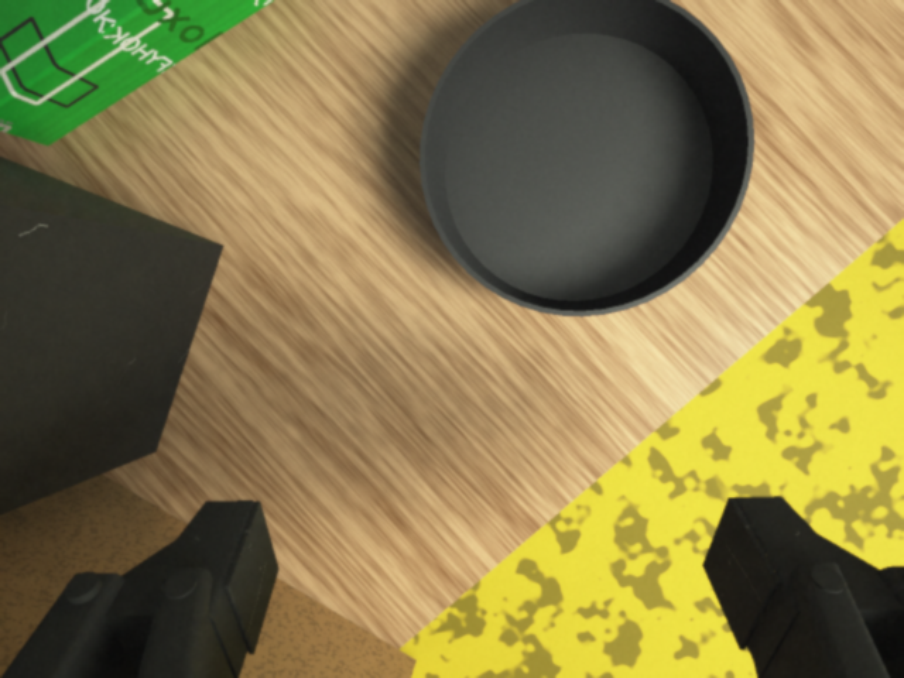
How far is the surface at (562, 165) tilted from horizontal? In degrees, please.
about 0 deg
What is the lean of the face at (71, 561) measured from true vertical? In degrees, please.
about 0 deg
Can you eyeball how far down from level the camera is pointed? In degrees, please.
about 81 deg
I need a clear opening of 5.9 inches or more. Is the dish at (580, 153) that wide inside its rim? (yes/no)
no
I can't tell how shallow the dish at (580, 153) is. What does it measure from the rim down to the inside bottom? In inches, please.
about 0.7 inches
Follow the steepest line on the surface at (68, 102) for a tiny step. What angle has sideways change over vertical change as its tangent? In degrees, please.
about 0 deg
